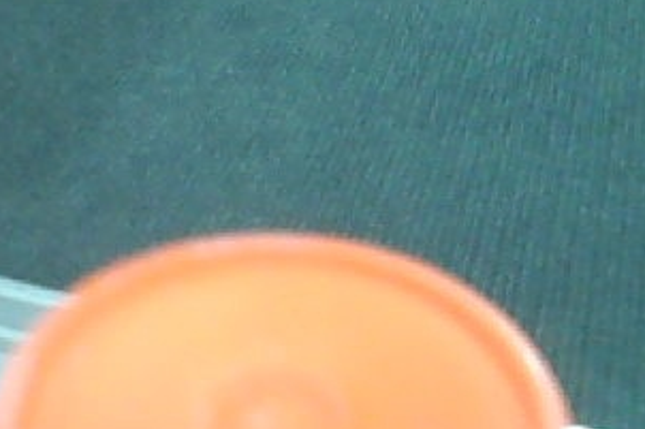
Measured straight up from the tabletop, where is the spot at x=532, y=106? 0.000 metres
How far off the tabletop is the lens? 0.145 metres
